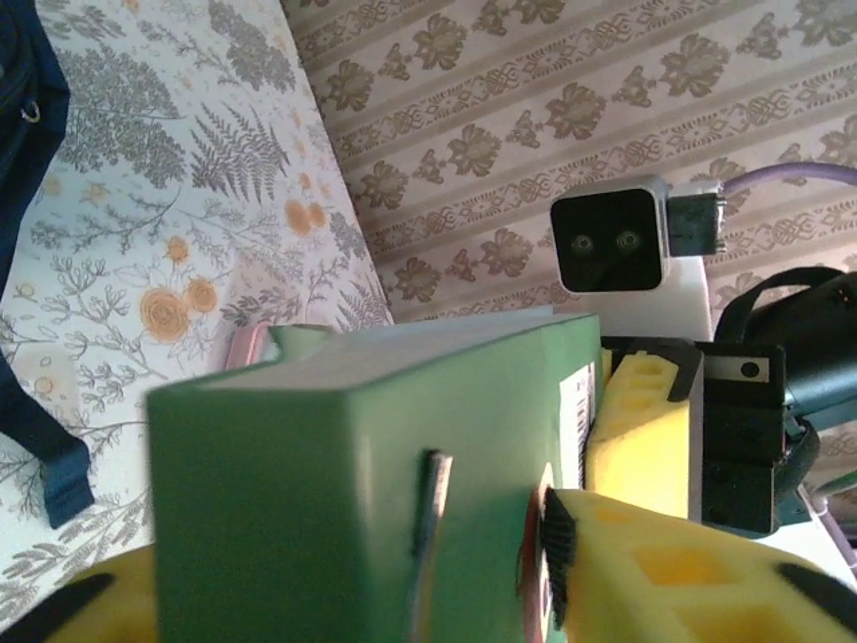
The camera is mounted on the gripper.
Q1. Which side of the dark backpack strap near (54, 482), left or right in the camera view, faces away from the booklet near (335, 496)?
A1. left

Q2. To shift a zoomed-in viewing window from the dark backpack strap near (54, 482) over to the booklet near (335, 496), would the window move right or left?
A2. right

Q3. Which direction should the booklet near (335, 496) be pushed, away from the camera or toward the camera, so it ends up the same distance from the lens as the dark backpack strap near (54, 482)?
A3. away from the camera

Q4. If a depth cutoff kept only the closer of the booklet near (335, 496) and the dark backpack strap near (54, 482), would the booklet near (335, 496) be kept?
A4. yes

